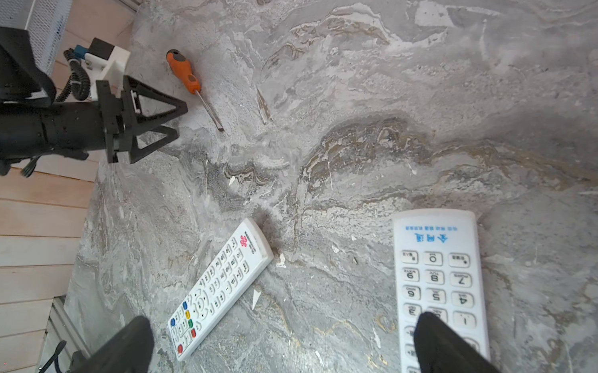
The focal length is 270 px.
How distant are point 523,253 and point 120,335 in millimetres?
212

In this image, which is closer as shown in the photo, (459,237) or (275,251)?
(459,237)

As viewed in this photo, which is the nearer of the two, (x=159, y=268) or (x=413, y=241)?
(x=413, y=241)

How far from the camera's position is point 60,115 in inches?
10.90

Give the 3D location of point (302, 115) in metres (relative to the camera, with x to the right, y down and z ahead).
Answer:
(0.001, -0.072, 0.285)

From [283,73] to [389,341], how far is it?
268 millimetres

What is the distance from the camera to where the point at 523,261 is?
0.174 meters

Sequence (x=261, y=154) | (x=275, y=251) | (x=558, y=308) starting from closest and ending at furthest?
(x=558, y=308), (x=275, y=251), (x=261, y=154)

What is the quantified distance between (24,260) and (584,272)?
89.5 cm

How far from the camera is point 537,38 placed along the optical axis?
0.611 feet

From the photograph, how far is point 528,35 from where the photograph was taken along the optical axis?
0.189 metres

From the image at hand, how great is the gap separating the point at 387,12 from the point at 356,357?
0.921 ft

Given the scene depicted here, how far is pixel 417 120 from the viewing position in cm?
22.0

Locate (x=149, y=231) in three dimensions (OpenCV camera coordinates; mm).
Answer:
(-243, 69, 420)

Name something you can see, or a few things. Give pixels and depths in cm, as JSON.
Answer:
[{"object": "orange screwdriver", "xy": [187, 75], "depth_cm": 39.7}]

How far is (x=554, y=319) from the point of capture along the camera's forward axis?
16.3 cm

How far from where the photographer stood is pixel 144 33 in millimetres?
577

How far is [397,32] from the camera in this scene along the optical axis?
9.46 inches
